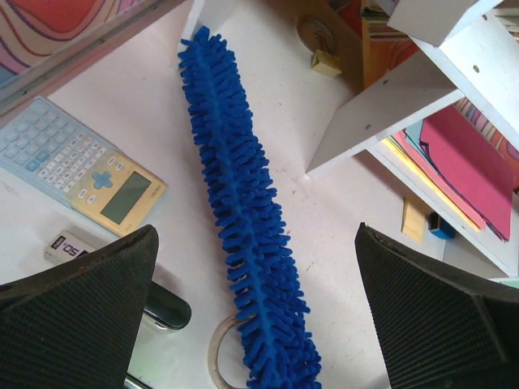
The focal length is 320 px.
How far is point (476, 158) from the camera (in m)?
0.473
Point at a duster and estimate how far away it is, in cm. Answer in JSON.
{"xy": [244, 211], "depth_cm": 33.0}
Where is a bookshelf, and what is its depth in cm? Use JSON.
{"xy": [381, 106], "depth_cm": 40.8}
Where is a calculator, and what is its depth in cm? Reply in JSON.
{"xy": [90, 173], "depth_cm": 33.2}
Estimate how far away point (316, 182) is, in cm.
49.2
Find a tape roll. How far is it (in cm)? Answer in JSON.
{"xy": [214, 356], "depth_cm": 34.8}
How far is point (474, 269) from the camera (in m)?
0.523
